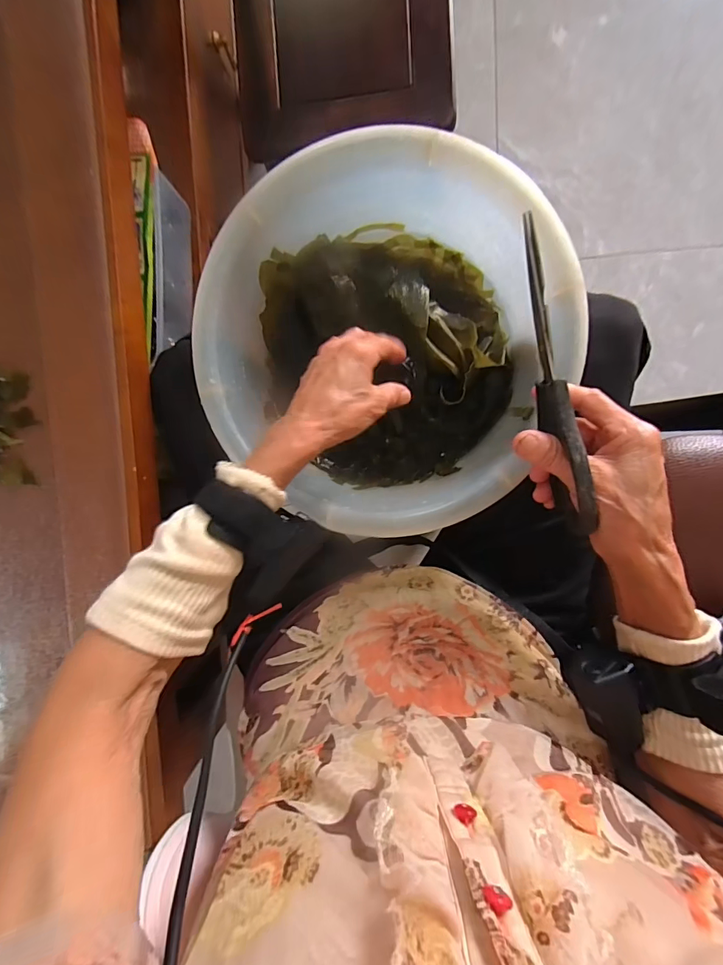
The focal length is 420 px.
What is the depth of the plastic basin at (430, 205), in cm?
39.5
